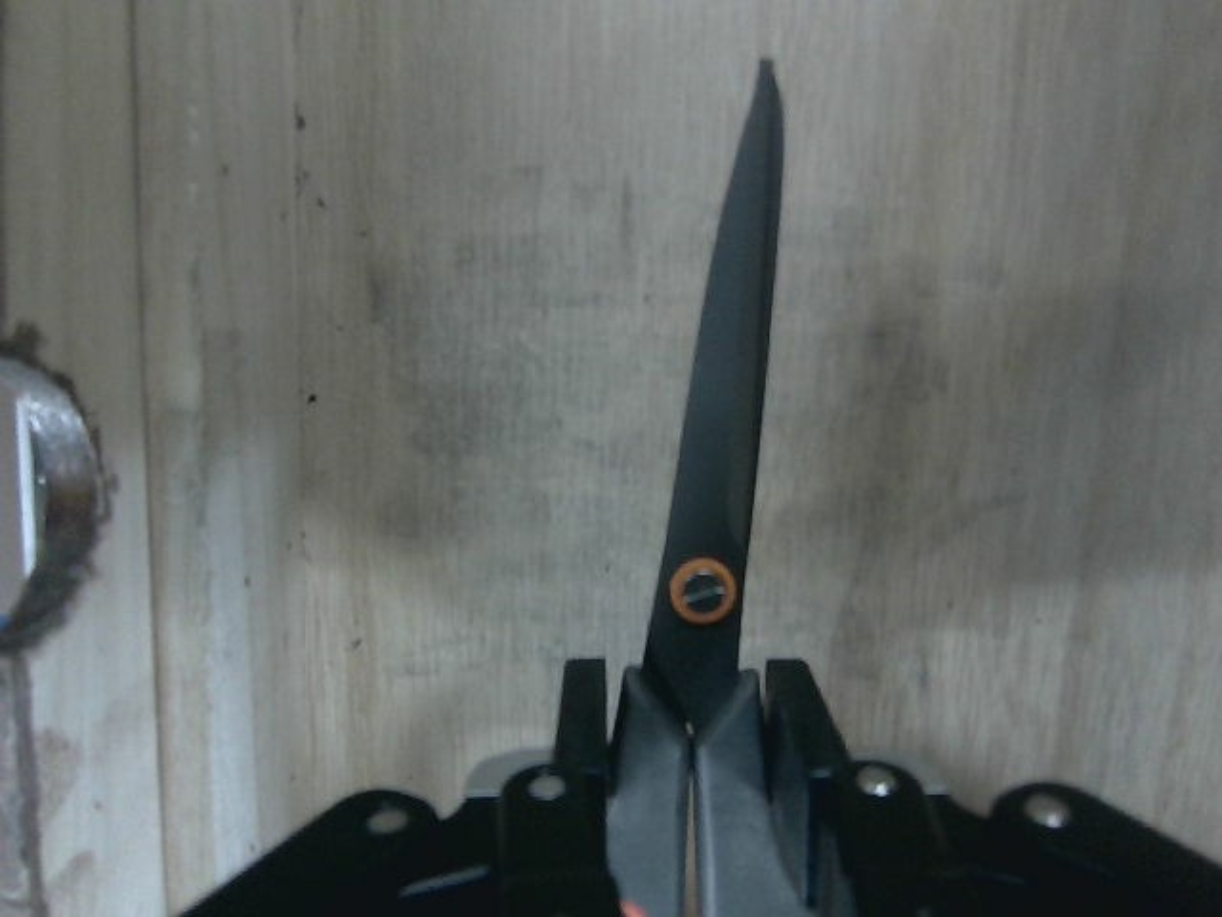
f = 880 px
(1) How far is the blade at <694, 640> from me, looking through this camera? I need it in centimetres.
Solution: 13.9cm
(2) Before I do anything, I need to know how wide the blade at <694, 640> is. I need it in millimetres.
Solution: 11mm
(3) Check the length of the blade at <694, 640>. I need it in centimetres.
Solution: 9.5cm
